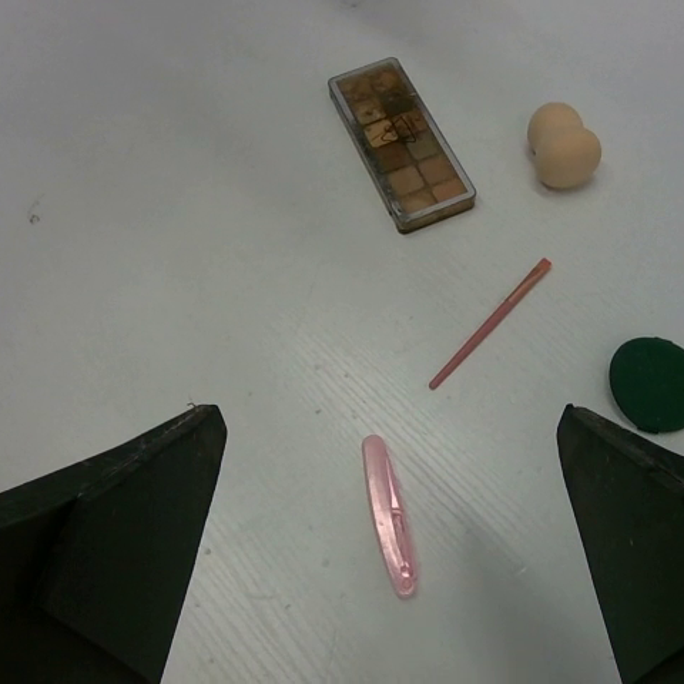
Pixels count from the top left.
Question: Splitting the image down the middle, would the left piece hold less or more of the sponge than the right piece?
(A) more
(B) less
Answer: (B)

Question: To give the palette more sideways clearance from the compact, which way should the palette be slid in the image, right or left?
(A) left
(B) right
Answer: (A)

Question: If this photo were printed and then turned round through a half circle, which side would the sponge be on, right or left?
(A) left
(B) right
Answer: (A)

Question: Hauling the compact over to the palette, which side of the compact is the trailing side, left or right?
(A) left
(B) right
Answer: (B)

